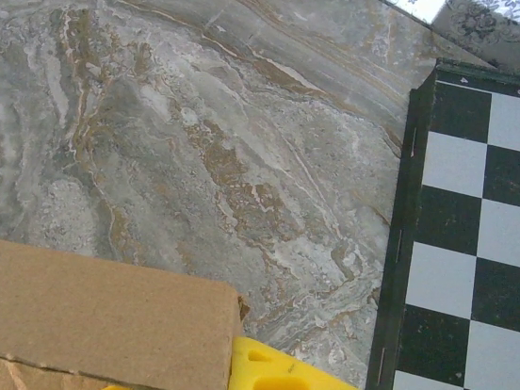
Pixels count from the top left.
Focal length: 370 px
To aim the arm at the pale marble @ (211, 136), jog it 0.8cm left and 0.8cm up.
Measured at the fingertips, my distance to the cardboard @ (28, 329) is 4.7cm.
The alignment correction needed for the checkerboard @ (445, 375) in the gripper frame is 13.0cm right and 10.1cm down.
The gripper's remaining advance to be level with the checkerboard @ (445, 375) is 8.5cm.
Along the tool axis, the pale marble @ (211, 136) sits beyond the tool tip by 22.6cm.
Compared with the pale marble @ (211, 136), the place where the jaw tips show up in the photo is lower.
